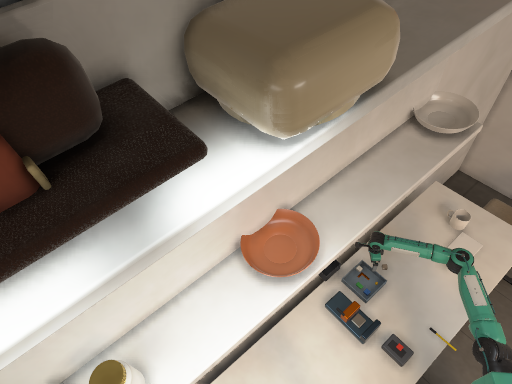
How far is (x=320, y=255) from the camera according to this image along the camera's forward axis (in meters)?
1.147

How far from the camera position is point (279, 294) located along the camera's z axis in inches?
42.32

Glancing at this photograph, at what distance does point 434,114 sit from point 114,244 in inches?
58.76

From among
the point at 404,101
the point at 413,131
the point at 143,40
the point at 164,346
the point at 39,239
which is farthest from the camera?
the point at 413,131

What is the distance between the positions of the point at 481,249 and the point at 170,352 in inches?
71.33

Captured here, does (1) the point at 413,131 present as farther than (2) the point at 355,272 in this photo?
No

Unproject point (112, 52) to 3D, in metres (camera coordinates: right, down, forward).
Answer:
(-0.233, -0.227, 0.559)

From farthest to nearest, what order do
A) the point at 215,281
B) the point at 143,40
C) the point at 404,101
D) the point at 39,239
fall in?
the point at 404,101
the point at 215,281
the point at 143,40
the point at 39,239

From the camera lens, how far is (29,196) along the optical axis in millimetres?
427

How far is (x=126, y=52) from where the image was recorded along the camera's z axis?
22.56 inches

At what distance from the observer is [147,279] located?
0.953 meters

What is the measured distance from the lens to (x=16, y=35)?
0.465 metres

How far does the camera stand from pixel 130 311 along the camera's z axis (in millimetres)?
987

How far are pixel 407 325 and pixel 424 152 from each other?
0.901 metres

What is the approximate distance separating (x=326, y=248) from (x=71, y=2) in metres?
0.958

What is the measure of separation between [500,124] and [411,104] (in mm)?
1861

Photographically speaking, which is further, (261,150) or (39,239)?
(261,150)

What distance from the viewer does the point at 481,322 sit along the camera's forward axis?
1.378 meters

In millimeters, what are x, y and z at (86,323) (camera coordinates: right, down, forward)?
(-439, 341, 890)

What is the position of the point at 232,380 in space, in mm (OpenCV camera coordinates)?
(-113, 903, 1645)

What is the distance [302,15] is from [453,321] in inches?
68.98

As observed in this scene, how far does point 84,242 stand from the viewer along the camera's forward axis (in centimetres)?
51.0

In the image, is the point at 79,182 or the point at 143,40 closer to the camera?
the point at 79,182
